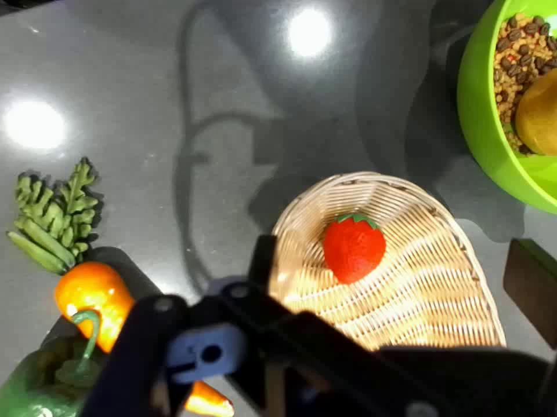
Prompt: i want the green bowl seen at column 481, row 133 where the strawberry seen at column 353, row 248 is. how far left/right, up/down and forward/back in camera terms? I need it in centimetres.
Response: left by 8.5 centimeters, then down by 7.8 centimeters, then forward by 0.7 centimeters

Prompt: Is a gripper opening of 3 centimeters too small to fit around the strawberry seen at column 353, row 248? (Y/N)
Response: Y

